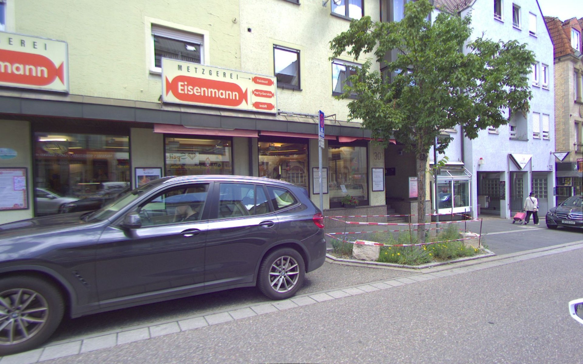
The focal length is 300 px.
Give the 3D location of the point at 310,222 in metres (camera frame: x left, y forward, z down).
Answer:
(-0.26, 4.58, 0.56)

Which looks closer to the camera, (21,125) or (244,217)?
(244,217)

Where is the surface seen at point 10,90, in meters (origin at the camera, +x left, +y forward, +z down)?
(5.37, 5.67, -1.71)

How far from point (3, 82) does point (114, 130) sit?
2122 millimetres

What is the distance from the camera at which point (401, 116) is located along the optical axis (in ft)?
23.1

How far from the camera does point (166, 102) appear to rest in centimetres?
711

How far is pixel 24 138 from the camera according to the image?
6495mm

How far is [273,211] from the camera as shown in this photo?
14.3 ft

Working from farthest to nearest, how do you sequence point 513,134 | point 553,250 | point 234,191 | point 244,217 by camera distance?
1. point 513,134
2. point 553,250
3. point 234,191
4. point 244,217

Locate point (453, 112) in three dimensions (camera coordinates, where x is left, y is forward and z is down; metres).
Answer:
(-3.71, 6.94, -1.60)

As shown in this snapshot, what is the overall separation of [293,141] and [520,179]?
15.7 m

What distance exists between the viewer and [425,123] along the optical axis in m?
6.65

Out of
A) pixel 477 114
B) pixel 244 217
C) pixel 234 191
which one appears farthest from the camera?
pixel 477 114

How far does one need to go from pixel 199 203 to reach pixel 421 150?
5599mm

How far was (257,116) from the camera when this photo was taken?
809cm

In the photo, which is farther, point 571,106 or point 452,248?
point 571,106

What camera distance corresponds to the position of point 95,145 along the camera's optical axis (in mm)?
10775

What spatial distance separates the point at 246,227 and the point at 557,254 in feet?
26.0

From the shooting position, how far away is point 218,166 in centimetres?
1485

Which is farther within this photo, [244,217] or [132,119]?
[132,119]

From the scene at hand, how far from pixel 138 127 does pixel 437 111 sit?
23.4ft

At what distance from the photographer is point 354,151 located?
1228cm

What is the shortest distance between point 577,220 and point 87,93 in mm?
17187
